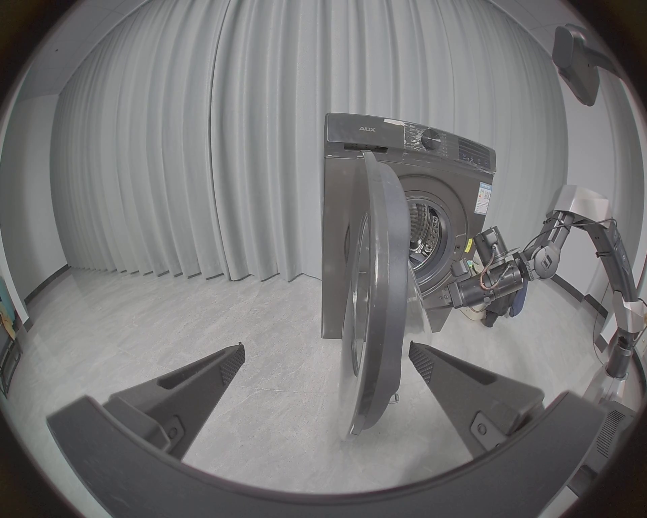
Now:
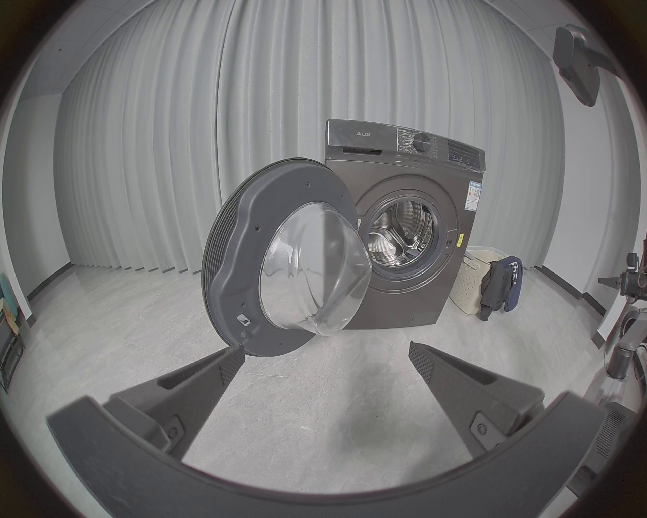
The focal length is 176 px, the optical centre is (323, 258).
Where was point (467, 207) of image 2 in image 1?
[477, 211]
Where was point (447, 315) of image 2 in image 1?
[452, 322]
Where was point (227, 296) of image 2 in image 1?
moved
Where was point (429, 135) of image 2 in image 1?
[439, 132]
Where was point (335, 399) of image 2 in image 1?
[335, 414]
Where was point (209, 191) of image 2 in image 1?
[203, 192]
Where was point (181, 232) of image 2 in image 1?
[175, 235]
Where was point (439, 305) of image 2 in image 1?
[445, 312]
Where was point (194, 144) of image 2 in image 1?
[187, 143]
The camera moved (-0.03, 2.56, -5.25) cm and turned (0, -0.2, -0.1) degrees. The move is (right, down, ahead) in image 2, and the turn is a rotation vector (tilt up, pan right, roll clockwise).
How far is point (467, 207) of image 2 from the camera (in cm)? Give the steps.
Match in image 1: (477, 211)
Lens distortion: too large to triangulate
Estimated depth ≈ 52.5 cm
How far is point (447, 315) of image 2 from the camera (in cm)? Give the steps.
Match in image 1: (452, 322)
Lens distortion: too large to triangulate
Estimated depth ≈ 85.7 cm
